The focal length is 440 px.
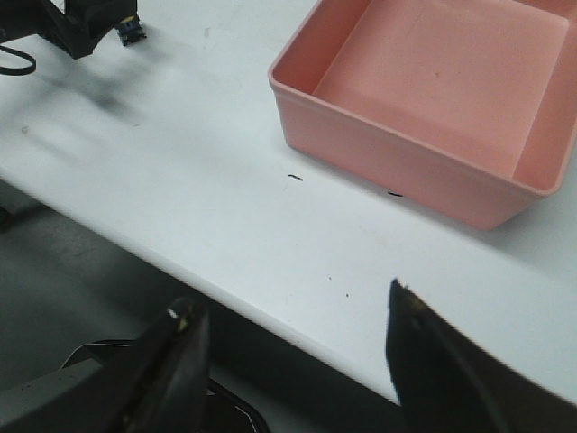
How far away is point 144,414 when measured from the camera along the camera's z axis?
0.242 ft

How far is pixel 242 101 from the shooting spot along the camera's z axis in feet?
1.58

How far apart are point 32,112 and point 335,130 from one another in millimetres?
330

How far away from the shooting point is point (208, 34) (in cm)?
52.3

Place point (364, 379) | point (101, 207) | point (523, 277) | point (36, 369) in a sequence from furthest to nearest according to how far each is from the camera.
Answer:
point (36, 369)
point (101, 207)
point (523, 277)
point (364, 379)

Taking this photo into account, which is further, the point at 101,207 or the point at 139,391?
the point at 101,207

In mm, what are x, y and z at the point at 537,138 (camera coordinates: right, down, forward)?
(235, -63, 418)

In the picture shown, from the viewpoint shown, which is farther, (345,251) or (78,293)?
(78,293)

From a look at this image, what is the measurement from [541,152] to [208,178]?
1.000 feet

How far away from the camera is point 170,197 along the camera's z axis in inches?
17.09

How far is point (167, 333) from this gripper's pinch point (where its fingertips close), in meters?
0.04

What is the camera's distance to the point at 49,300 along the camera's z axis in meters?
1.21

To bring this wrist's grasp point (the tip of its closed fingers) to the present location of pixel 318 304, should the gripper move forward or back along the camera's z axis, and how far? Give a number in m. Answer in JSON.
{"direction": "forward", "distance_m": 0.271}

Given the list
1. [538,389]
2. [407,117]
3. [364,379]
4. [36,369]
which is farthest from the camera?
[36,369]

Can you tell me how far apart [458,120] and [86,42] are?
0.39 metres

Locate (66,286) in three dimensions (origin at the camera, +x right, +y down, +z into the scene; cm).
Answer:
(-60.0, 21.9, 122.3)

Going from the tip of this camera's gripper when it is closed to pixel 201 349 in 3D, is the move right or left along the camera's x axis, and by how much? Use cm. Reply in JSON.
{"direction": "left", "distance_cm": 2.3}

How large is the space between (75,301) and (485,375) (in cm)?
130.1

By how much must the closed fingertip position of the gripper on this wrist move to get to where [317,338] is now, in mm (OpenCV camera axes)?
(24, 80, 259)

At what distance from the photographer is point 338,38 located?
485 mm

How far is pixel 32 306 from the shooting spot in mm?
1203

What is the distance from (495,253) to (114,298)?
1.06 meters

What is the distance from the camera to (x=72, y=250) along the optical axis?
126.6cm

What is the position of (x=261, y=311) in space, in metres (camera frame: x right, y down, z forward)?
(-0.021, 0.092, 0.386)

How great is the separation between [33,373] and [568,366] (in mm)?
1197

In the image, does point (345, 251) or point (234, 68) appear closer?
point (345, 251)

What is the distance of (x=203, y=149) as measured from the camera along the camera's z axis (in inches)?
18.00
